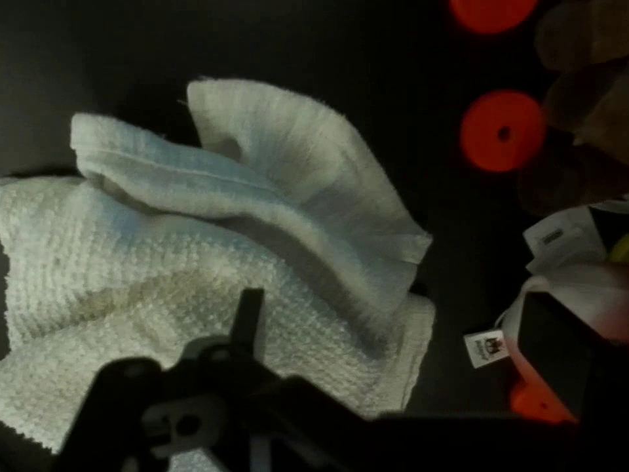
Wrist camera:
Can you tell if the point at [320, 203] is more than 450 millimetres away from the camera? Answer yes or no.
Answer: no
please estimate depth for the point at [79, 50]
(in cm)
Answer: Approximately 19.1 centimetres.
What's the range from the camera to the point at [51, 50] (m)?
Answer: About 0.190 metres from the camera.
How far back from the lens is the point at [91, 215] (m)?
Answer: 0.179 metres.
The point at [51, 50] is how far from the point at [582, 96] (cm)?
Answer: They're about 20.7 centimetres apart.
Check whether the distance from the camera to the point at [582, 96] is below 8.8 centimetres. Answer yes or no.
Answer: no
